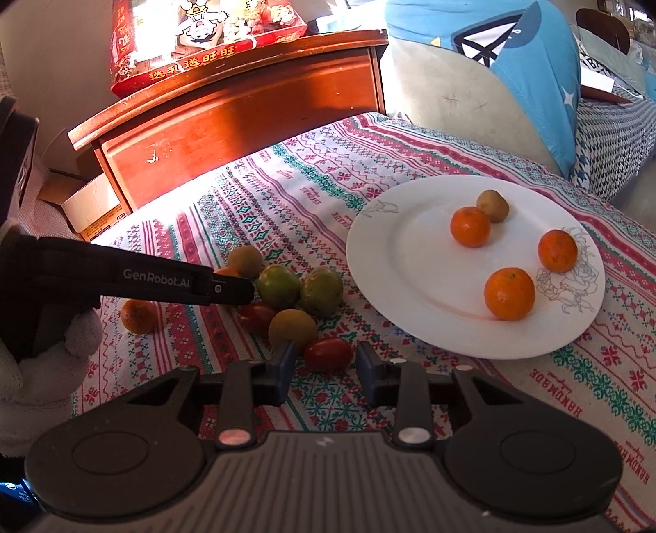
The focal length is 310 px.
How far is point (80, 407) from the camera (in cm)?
16.5
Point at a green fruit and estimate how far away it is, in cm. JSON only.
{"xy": [279, 285], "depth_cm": 19.5}
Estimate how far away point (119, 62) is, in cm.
36.4
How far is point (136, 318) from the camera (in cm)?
20.1
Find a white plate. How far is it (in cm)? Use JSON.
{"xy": [422, 280], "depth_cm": 19.5}
